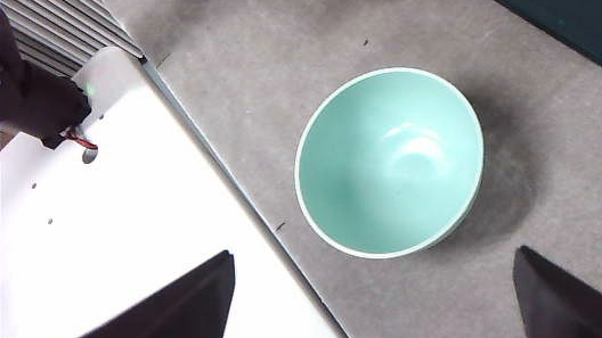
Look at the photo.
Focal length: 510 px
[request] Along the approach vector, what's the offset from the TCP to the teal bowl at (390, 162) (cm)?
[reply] About 22.8 centimeters
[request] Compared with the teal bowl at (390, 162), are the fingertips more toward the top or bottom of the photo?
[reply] Bottom
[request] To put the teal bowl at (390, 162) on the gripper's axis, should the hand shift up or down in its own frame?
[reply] Down
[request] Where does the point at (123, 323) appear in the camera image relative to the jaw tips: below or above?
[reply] Below
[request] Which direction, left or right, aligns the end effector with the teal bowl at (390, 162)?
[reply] Right
